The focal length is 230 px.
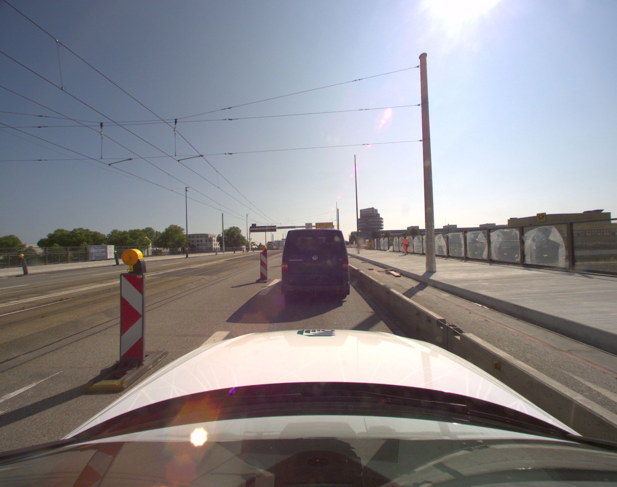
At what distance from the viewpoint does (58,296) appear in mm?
6368

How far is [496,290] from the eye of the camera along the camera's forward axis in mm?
6222

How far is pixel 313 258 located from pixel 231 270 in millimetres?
7990

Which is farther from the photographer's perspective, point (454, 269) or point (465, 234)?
point (465, 234)

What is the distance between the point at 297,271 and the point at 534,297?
18.4ft

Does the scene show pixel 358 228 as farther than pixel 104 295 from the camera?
Yes

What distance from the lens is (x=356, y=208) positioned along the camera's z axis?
92.9 feet

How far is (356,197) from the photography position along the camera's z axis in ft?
92.6

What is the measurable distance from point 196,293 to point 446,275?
9.02 metres

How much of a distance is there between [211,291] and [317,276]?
12.5 ft

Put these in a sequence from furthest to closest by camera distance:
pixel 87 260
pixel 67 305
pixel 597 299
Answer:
pixel 87 260 > pixel 67 305 > pixel 597 299

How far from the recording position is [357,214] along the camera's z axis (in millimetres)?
28380

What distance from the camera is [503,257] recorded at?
469 inches

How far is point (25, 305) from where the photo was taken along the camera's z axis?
18.0ft

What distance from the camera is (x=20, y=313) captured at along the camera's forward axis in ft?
15.6

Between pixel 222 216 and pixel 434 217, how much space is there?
179ft

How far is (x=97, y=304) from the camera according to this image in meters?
5.43

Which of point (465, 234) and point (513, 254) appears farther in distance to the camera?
point (465, 234)

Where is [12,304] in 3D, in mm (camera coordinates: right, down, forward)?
(-7168, 1480, 5504)

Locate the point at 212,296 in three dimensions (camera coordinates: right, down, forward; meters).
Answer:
(-2.92, 1.58, 6.75)

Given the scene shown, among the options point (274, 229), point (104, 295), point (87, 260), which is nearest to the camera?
point (104, 295)

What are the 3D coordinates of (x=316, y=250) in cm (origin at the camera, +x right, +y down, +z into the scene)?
(10, 22, 594)

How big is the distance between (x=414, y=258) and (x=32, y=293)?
19.3m
